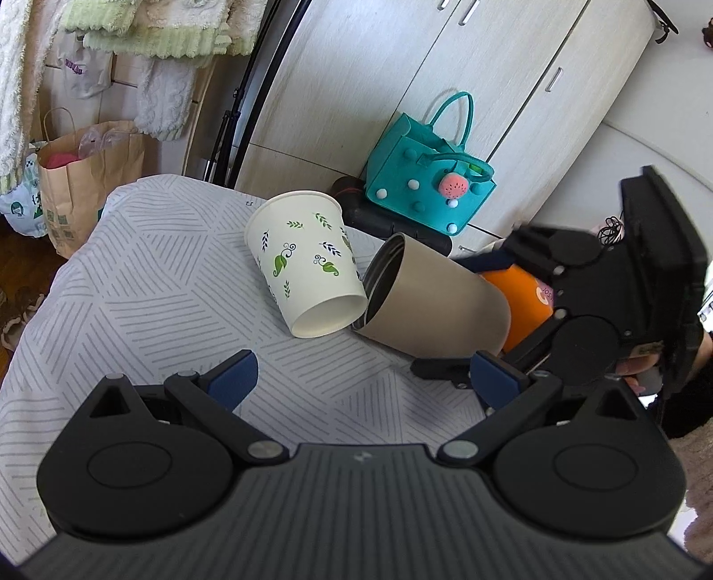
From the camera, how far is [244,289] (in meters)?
0.211

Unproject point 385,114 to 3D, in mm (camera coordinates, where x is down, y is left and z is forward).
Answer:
(-421, -68, 805)

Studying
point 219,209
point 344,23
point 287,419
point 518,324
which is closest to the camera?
point 287,419

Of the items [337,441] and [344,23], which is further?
[344,23]

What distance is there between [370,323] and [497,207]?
1.030m

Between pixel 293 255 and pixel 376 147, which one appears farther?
pixel 376 147

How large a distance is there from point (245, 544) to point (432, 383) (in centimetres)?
21.4

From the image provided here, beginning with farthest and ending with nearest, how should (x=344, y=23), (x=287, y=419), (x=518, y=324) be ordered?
(x=344, y=23) → (x=518, y=324) → (x=287, y=419)

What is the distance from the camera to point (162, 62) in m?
0.558

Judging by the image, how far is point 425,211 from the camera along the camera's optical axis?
2.654 feet

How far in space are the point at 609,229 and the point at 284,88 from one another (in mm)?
992

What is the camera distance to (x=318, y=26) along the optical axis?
2.029 ft

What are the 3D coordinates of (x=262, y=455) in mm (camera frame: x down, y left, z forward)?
(36, 19, 57)

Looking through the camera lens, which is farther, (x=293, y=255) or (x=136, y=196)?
(x=136, y=196)

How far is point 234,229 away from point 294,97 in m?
0.639

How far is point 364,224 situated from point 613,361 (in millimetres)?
688

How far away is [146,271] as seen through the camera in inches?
7.00

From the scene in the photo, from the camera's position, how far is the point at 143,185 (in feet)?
0.735

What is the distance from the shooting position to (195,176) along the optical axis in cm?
104.0

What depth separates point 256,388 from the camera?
0.545ft

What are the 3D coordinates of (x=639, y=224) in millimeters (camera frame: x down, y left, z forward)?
(-30, -170, 146)

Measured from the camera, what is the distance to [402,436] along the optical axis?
18.7 centimetres

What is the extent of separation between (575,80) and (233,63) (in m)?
1.085
